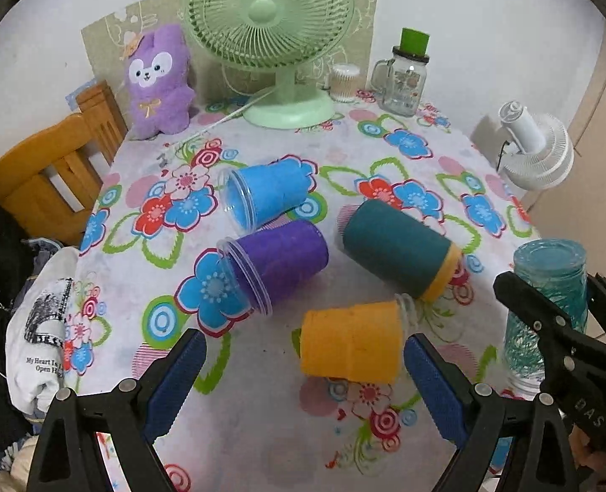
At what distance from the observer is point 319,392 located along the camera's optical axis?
7.62 inches

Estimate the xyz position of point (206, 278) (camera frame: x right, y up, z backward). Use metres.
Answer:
(-0.099, -0.033, -0.252)

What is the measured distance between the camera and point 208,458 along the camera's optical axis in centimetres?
15.5

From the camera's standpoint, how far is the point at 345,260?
26.5cm

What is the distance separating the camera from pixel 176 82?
13.72 inches

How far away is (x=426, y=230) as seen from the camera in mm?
223

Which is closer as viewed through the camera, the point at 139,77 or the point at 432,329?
the point at 432,329

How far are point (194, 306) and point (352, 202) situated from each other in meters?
0.215

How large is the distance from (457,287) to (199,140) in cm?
44.0

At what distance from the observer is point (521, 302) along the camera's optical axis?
3.86 inches

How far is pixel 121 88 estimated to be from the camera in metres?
0.368

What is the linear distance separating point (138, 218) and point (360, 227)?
28.3 centimetres

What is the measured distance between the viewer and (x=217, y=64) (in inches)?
16.05

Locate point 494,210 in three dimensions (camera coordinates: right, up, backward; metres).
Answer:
(0.296, 0.060, -0.317)

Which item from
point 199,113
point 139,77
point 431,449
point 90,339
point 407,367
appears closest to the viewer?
point 407,367

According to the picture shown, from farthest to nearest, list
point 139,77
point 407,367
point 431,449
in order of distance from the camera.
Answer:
point 139,77 → point 431,449 → point 407,367

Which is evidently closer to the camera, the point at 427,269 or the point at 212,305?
the point at 427,269

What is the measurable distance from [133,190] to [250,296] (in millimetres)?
274

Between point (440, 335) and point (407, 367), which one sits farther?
point (440, 335)

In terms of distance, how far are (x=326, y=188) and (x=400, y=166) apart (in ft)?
0.420

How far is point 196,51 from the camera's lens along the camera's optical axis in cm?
36.7

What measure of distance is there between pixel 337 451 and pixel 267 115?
47.0 centimetres

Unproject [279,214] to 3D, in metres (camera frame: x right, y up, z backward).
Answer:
(-0.026, 0.033, -0.276)
